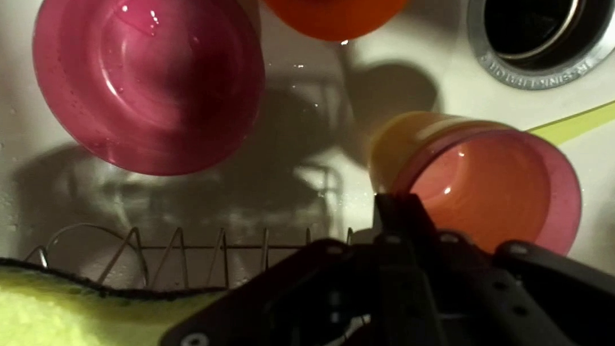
Out of the pink bowl at 145,86 and the pink cup at 560,211, which is closer in?
(A) the pink cup (B) the pink bowl
Answer: (A)
Quick one: the point at 424,28 or the yellow cup at 401,143, which is farther out from the camera?
(A) the yellow cup at 401,143 (B) the point at 424,28
Answer: (B)
Camera-to-point at 398,251 range?
(A) 6.3 centimeters (B) 3.4 centimeters (C) 22.1 centimeters (D) 11.8 centimeters
Answer: (D)
In three-dimensional space, how far apart are the yellow cup at 401,143 and the pink cup at 560,211?
(A) 7.3 centimeters (B) 4.1 centimeters
Answer: (A)
What's the depth of the point at 569,228 in this frame?
(A) 94.4 centimeters (B) 53.8 centimeters (C) 30.7 centimeters (D) 17.5 centimeters
Answer: (D)
Tell me the distance between the point at 258,85 and the pink bowl at 145,86.
(A) 7.5 centimeters (B) 3.5 centimeters (C) 11.0 centimeters (D) 5.1 centimeters
Answer: (A)
